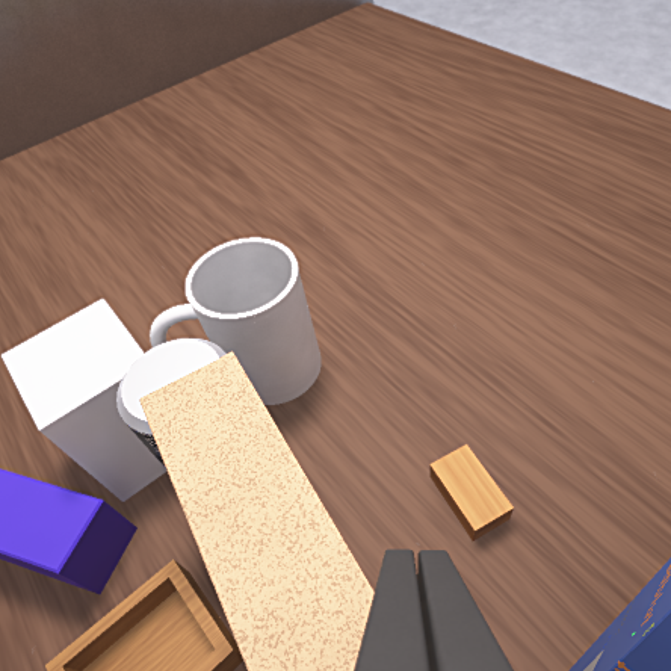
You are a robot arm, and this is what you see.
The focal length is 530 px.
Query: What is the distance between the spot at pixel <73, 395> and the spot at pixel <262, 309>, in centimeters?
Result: 11.1 centimetres.
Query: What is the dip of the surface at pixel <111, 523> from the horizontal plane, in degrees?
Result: 90 deg.
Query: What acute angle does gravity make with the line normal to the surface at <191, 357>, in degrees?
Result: 0 deg.
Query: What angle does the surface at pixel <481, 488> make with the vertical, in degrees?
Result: 90 deg.
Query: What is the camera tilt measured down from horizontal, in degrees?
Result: 50 deg.
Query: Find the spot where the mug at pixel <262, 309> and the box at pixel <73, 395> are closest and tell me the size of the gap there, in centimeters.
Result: 0.7 centimetres.
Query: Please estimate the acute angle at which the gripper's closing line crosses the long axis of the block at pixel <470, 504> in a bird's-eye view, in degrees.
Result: 61 deg.
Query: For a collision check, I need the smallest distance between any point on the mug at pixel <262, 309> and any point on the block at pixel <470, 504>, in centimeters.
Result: 11.1 centimetres.
